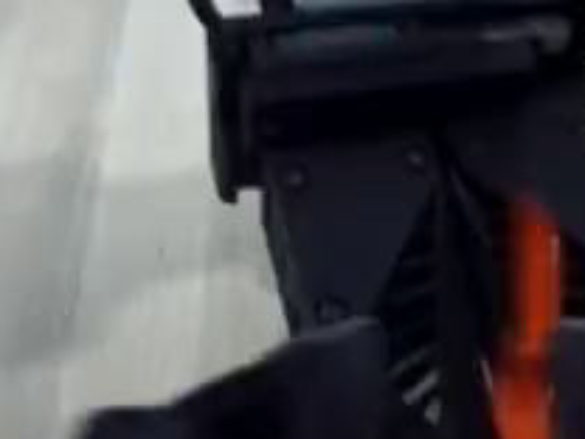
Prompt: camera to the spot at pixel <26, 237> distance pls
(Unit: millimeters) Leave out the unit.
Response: 414

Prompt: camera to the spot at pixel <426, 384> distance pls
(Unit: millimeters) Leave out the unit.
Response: 234

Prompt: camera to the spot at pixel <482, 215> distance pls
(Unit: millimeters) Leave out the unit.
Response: 245

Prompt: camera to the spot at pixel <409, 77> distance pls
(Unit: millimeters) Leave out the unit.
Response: 242

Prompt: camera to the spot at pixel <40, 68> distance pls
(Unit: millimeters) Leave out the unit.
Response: 484

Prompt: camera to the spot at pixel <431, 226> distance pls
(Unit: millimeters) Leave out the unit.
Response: 243

